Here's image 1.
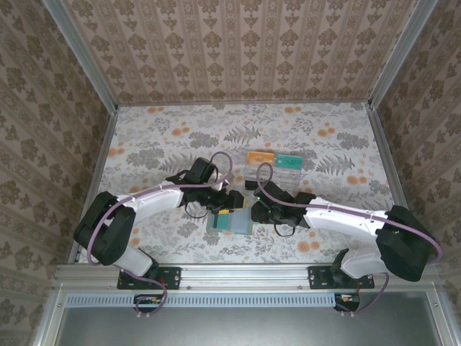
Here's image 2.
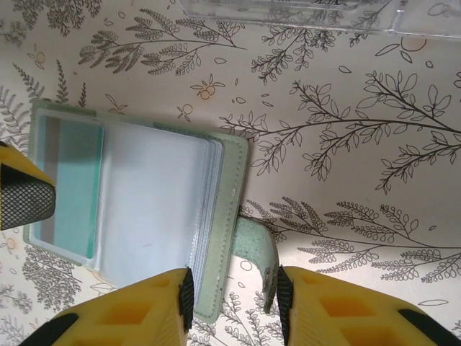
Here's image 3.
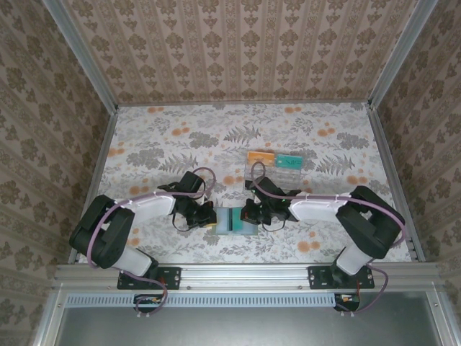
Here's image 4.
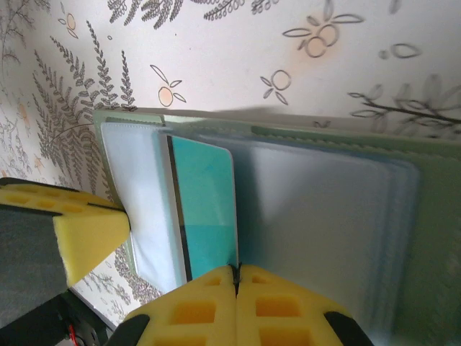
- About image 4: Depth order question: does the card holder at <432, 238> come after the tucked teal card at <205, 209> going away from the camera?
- no
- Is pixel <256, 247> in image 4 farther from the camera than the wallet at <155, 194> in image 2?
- no
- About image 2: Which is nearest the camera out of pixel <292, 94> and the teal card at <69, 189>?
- pixel <292, 94>
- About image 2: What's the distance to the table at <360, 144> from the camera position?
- 0.126m
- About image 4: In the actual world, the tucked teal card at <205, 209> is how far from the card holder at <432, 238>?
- 0.073m
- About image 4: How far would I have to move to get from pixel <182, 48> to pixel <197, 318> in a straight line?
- 0.086m
